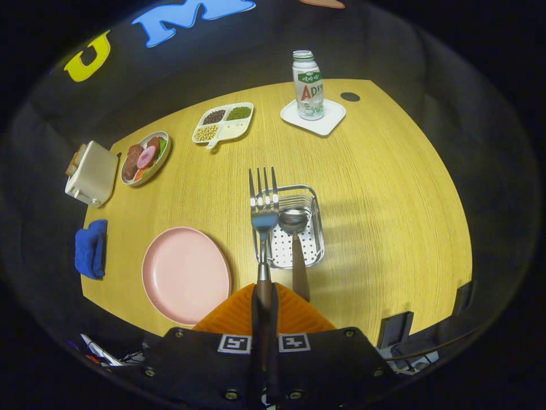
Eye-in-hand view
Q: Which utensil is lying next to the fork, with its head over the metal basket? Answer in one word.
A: Spoon
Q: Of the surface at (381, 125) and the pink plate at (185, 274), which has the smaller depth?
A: pink plate at (185, 274)
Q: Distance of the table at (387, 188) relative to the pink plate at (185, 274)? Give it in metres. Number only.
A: 0.405
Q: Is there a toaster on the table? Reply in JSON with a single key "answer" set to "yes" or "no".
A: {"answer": "yes"}
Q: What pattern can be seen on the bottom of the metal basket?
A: The bottom of the basket has a pattern of small round holes.
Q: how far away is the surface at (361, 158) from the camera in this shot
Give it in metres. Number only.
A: 0.321
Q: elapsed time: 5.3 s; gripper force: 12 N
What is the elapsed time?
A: The elapsed time is 5.3 s.
